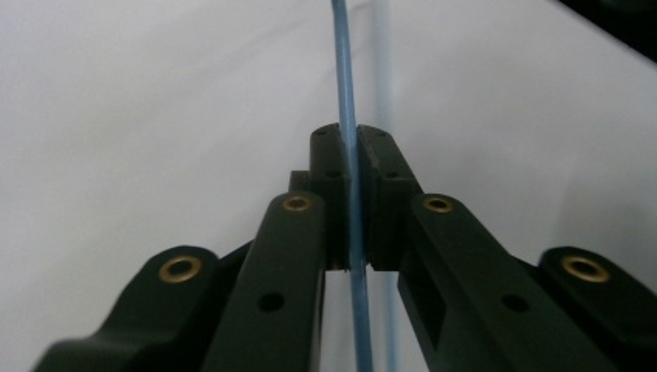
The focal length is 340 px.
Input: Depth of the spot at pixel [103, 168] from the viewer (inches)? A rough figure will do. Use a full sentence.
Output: Along the camera's viewing axis, the spot at pixel [103, 168] is 7 inches out.
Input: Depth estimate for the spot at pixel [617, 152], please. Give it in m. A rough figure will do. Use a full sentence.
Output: Along the camera's viewing axis, the spot at pixel [617, 152] is 0.29 meters out.
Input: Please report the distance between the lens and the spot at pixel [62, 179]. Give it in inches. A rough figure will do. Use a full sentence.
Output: The camera is separated from the spot at pixel [62, 179] by 6 inches.
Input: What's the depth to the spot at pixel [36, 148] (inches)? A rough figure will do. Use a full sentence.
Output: The camera sees the spot at pixel [36, 148] at a depth of 7 inches.
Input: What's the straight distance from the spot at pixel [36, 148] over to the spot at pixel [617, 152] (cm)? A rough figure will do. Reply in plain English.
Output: Straight-line distance, the spot at pixel [36, 148] to the spot at pixel [617, 152]: 42 centimeters.
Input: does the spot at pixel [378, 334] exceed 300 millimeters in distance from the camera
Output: Nope.
